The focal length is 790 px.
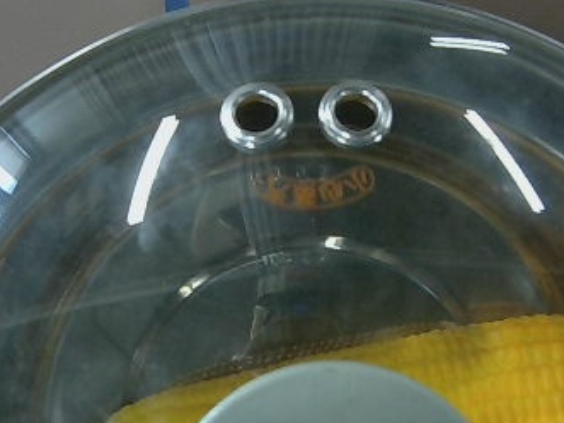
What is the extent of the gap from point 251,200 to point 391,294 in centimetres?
6.0

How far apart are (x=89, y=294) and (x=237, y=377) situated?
0.054 meters

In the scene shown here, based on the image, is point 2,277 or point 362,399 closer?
point 362,399

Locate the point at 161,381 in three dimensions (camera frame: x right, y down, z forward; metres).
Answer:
(-0.040, 0.057, 0.262)

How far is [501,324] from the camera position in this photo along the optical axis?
231 mm

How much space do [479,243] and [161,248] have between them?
0.347 feet

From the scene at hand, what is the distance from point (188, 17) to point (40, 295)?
95mm

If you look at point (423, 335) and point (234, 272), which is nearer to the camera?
point (423, 335)

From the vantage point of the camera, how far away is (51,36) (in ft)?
1.066

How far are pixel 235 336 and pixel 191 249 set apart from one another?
0.112 ft

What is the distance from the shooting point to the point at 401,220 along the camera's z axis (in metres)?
0.261

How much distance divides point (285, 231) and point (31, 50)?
0.461 ft

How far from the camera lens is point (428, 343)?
0.756ft

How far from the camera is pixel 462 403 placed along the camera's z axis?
0.222m

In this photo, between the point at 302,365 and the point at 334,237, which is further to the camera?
the point at 334,237

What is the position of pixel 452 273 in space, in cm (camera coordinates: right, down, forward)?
(5.8, 2.1, 27.0)

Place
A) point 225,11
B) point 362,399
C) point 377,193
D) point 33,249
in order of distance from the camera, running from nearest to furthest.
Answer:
point 362,399 → point 225,11 → point 33,249 → point 377,193

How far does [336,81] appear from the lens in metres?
0.230

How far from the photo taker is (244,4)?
21.2 centimetres

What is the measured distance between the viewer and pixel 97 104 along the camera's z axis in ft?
0.730

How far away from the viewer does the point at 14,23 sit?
32.6 cm

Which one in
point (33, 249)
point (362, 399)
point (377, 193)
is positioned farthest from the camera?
point (377, 193)

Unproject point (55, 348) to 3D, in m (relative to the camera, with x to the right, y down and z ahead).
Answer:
(-0.071, 0.043, 0.245)
